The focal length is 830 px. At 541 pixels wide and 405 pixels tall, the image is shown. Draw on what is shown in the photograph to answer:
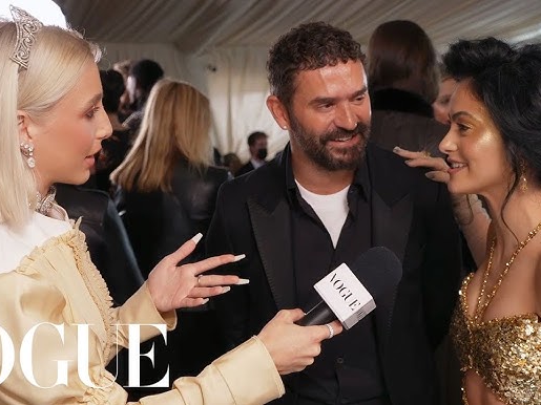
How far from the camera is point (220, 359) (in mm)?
1515

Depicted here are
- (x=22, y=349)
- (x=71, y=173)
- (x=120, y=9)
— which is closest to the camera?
(x=22, y=349)

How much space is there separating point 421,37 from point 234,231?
1296 millimetres

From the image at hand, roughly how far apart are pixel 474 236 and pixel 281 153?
1.90 ft

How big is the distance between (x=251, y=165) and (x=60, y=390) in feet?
18.3

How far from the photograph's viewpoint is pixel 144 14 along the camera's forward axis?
784cm

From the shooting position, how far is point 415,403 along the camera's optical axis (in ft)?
6.89

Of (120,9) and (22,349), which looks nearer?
(22,349)

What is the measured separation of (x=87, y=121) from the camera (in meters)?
1.57

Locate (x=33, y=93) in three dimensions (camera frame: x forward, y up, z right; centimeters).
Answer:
(146, 19, -42)

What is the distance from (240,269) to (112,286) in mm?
860

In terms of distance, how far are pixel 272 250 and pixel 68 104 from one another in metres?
0.79

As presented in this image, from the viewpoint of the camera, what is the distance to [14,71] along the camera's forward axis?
4.66ft

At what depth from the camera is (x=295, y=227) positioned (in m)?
2.16

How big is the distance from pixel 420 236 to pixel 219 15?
6266mm

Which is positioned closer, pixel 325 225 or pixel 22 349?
pixel 22 349

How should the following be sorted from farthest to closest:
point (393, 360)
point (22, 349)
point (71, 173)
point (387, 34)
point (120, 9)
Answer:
point (120, 9) > point (387, 34) > point (393, 360) > point (71, 173) > point (22, 349)

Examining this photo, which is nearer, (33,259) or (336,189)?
(33,259)

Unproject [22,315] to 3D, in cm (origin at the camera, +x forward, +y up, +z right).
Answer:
(131, -18, -39)

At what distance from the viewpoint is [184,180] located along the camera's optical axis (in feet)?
11.4

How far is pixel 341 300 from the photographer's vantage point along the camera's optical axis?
1.52 m

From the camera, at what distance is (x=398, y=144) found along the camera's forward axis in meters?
2.91

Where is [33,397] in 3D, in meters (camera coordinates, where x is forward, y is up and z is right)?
(1.32, -0.31, -0.38)
